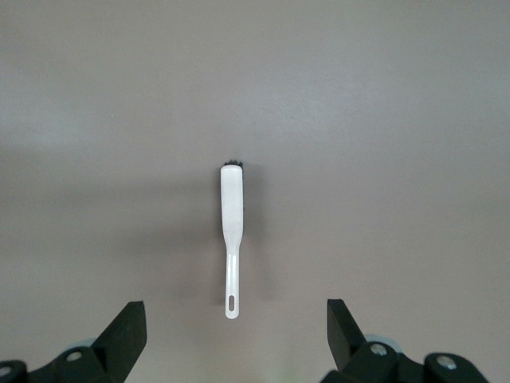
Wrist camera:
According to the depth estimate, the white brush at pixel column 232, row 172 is 0.551 m from the camera.
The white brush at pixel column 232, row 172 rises 0.058 m from the table.
